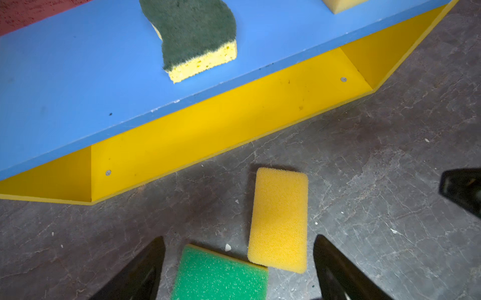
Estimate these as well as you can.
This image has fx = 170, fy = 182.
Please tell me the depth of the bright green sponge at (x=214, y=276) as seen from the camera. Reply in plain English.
From where the picture was taken, the bright green sponge at (x=214, y=276) is about 0.208 metres away.
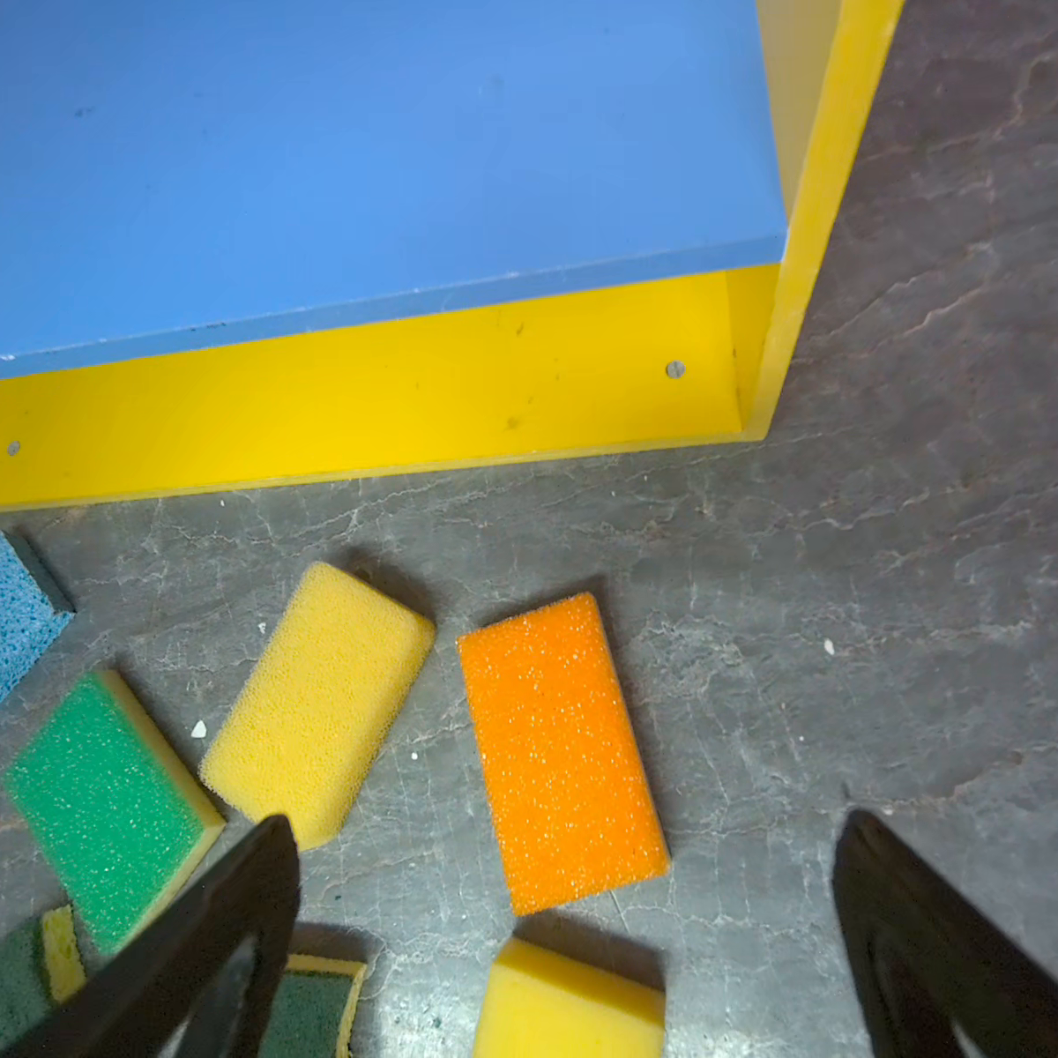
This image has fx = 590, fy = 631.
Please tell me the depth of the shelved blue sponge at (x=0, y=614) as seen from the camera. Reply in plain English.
From where the picture was taken, the shelved blue sponge at (x=0, y=614) is about 0.352 metres away.
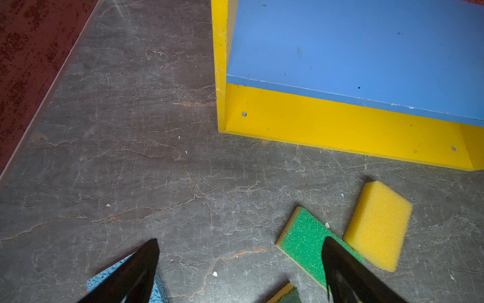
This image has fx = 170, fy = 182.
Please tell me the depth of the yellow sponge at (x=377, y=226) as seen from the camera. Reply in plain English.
From where the picture was taken, the yellow sponge at (x=377, y=226) is about 0.265 metres away.
